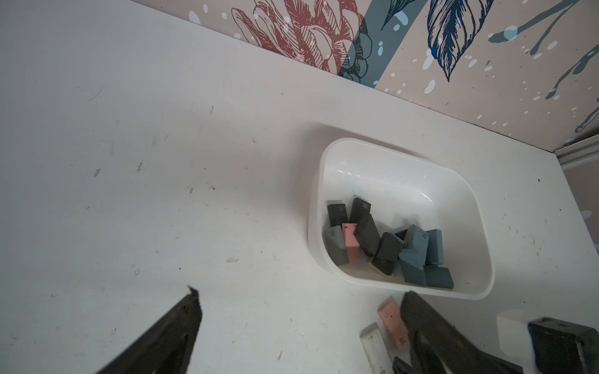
If you had to point to where the pink eraser is, would you point right or left of centre?

right

To set a sponge in the same half of the image as the pink eraser, should the robot put it in the left or right half?

right

